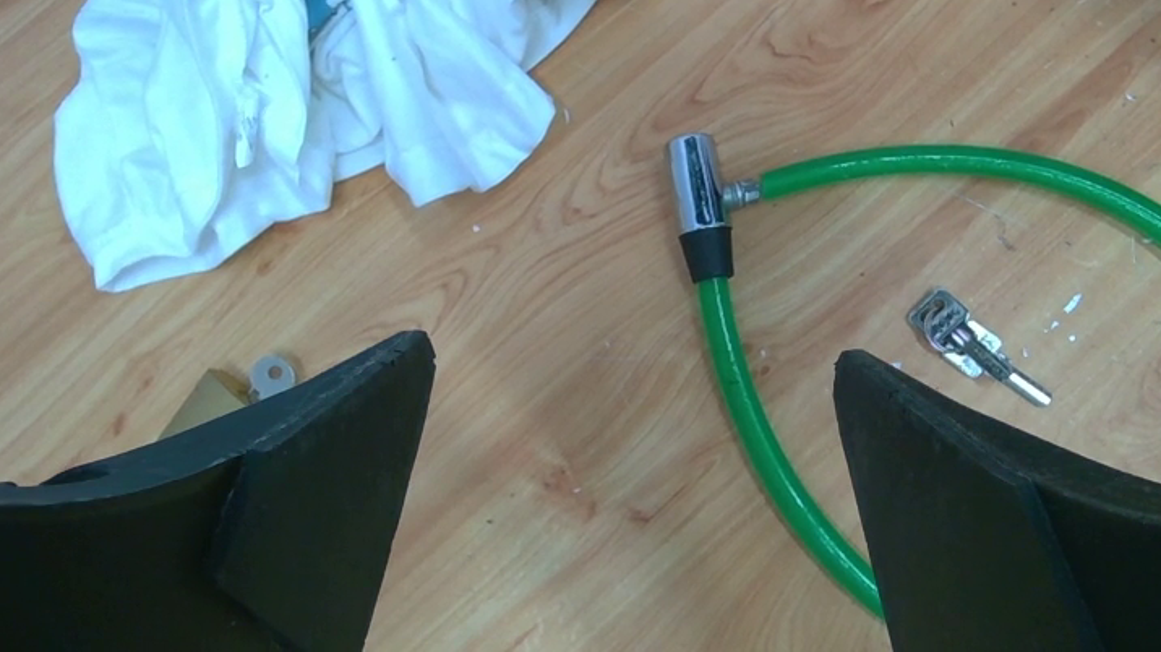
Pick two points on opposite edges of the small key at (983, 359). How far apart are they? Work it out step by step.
Actual span: about 5.4 cm
Edge pixels: (921, 302), (1031, 403)
Span in pixels = sqrt((1031 - 921)^2 + (403 - 302)^2) = 149 px
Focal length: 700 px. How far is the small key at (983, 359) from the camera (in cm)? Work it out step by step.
Distance = focal length * actual span / span in pixels = 700 * 5.4 / 149 = 25.4 cm
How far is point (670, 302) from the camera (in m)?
0.29
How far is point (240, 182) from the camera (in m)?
0.29
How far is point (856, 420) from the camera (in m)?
0.13
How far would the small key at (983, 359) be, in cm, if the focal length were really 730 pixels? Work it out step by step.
Distance = focal length * actual span / span in pixels = 730 * 5.4 / 149 = 26.5 cm
